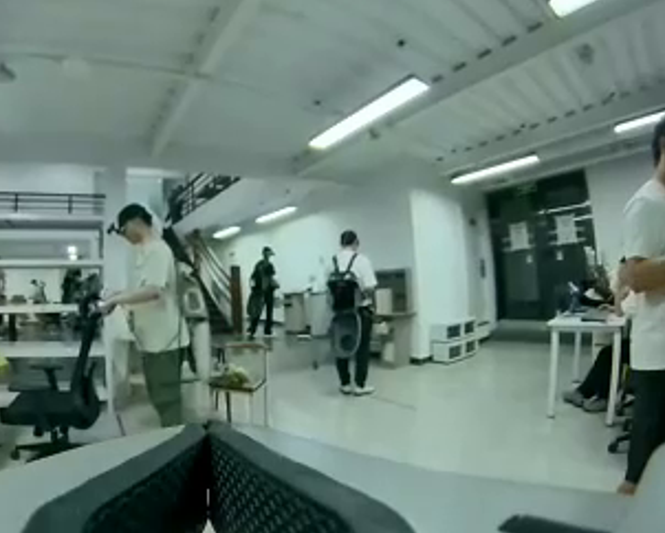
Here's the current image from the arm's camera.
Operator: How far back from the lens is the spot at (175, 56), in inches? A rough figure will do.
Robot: 78 in
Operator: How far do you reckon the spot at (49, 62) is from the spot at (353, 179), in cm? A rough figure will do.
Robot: 418 cm
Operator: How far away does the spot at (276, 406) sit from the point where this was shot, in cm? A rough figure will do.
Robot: 306 cm
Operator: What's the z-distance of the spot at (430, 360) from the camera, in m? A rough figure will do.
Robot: 4.87 m
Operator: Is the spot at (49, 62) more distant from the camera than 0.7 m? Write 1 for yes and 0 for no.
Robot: 1
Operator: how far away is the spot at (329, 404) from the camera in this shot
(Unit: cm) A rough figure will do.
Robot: 320 cm
